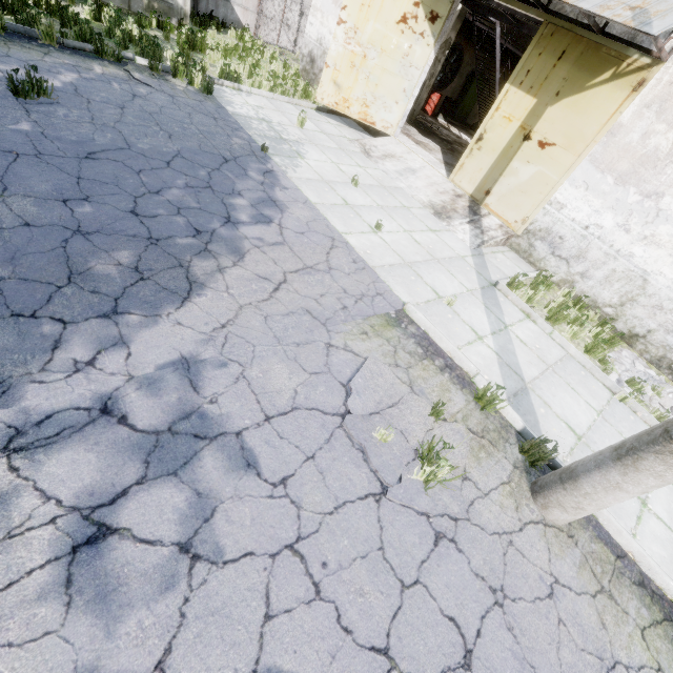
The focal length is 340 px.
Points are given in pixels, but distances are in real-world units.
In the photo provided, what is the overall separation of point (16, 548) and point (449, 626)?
3079 mm

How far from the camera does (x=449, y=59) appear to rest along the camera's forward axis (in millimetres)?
18203

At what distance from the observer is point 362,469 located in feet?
10.7

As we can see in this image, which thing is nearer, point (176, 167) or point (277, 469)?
point (277, 469)

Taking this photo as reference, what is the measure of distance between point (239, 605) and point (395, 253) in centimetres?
585

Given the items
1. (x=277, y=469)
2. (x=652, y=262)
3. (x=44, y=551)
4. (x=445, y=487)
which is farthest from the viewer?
(x=652, y=262)

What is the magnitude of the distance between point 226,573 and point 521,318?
21.8 feet

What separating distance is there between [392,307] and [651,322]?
6.57 metres

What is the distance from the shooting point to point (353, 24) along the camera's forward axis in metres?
9.51

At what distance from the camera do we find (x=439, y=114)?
1905 cm

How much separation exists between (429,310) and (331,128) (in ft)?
27.4

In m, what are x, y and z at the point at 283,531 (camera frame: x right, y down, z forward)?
(-0.42, 1.54, 2.66)

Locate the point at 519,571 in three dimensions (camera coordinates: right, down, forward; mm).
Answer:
(1734, 2221, 3180)

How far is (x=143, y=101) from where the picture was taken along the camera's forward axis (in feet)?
23.0

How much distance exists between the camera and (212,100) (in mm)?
8570

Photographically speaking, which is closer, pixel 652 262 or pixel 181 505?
pixel 181 505

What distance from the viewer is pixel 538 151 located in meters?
8.47

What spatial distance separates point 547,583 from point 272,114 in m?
11.5

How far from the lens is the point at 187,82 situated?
8.63 meters

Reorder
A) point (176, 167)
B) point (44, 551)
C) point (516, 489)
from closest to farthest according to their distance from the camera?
point (44, 551)
point (516, 489)
point (176, 167)

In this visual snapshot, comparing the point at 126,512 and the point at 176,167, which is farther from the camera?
the point at 176,167

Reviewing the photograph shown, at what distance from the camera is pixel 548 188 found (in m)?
8.48

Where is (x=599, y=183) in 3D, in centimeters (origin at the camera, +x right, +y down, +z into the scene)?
(605, -351, 772)
